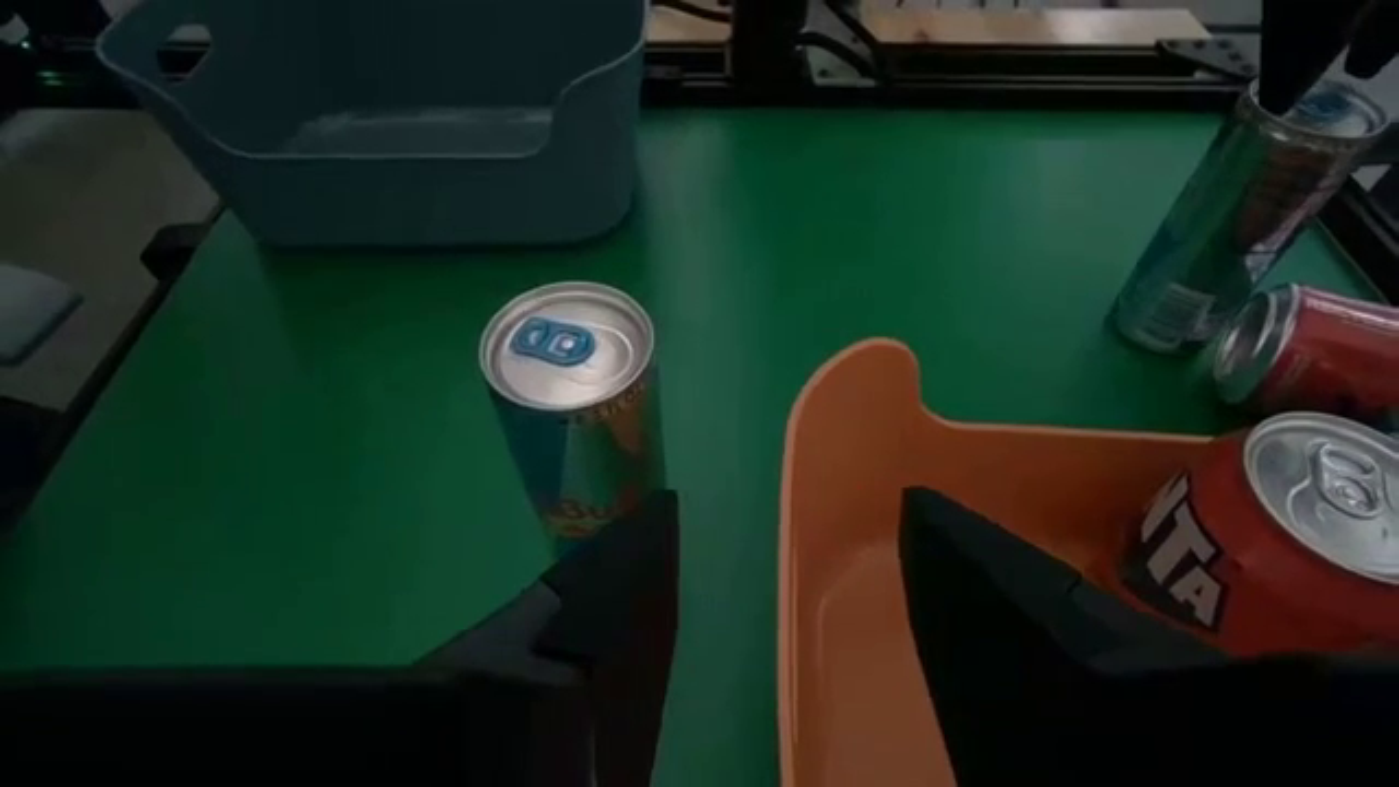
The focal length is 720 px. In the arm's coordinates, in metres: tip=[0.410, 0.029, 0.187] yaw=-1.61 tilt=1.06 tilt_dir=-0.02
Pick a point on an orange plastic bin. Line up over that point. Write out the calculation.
Orange plastic bin: pixel (842, 567)
Going straight down, the gripper lands: below the picture
Gap right in the picture: about 0.043 m
Gap up in the picture: about 0.087 m
Picture right, in the arm's axes = (cos(yaw), sin(yaw)) = (cos(-1.61), sin(-1.61)) = (-0.039, -0.999)
Picture up, in the arm's axes = (-sin(yaw), cos(yaw)) = (0.999, -0.039)
Move = gap right * picture right + gap up * picture up = 0.043 * (-0.039, -0.999) + 0.087 * (0.999, -0.039) = (0.085, -0.046) m
Target = tip + move = (0.410, 0.029) + (0.085, -0.046) = (0.495, -0.017) m
Distance to move = sqrt(0.085^2 + (-0.046)^2) = 0.097 m
Already lined up (within 0.02 m)? 0.097 >= 0.02, so no
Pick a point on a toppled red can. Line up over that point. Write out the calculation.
Toppled red can: pixel (1312, 342)
Going straight down, the gripper lands: below the picture
Gap right in the picture: about 0.259 m
Gap up in the picture: about 0.172 m
Picture right, in the arm's axes = (cos(yaw), sin(yaw)) = (cos(-1.61), sin(-1.61)) = (-0.039, -0.999)
Picture up, in the arm's axes = (-sin(yaw), cos(yaw)) = (0.999, -0.039)
Move = gap right * picture right + gap up * picture up = 0.259 * (-0.039, -0.999) + 0.172 * (0.999, -0.039) = (0.162, -0.265) m
Target = tip + move = (0.410, 0.029) + (0.162, -0.265) = (0.572, -0.236) m
Distance to move = sqrt(0.162^2 + (-0.265)^2) = 0.311 m
Already lined up (within 0.02 m)? 0.311 >= 0.02, so no
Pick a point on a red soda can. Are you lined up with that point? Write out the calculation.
Red soda can: pixel (1258, 523)
Going straight down, the gripper lands: below the picture
Gap right in the picture: about 0.134 m
Gap up in the picture: about 0.041 m
Picture right, in the arm's axes = (cos(yaw), sin(yaw)) = (cos(-1.61), sin(-1.61)) = (-0.039, -0.999)
Picture up, in the arm's axes = (-sin(yaw), cos(yaw)) = (0.999, -0.039)
Move = gap right * picture right + gap up * picture up = 0.134 * (-0.039, -0.999) + 0.041 * (0.999, -0.039) = (0.036, -0.135) m
Target = tip + move = (0.410, 0.029) + (0.036, -0.135) = (0.446, -0.106) m
Distance to move = sqrt(0.036^2 + (-0.135)^2) = 0.140 m
Lined up (within 0.02 m)? 0.140 >= 0.02, so no
